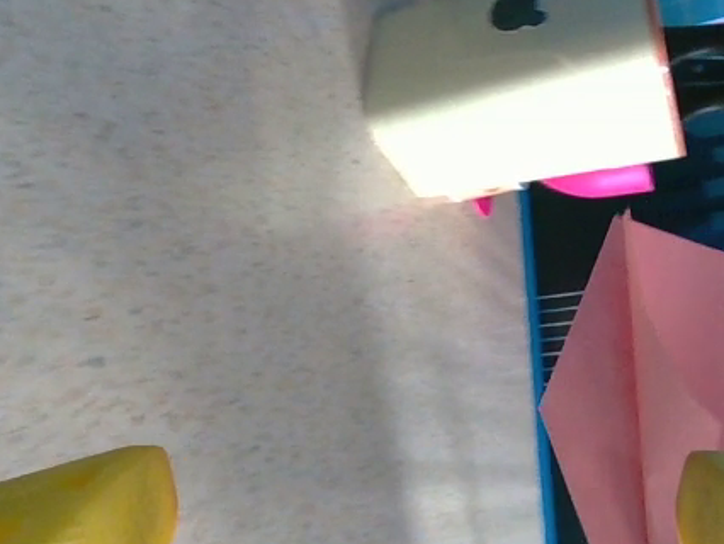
Q1. I want to know how far point (565, 493) is from the camera.
A1. approx. 778 mm

Q2. I'd like to know the distance between point (303, 507) and point (653, 352).
A2. approx. 190 mm

Q3. Of point (653, 352) and point (303, 507), is the latter farther from the camera?
A3. yes

Q4. Depth of point (526, 34) from the viewer?
A4. approx. 422 mm

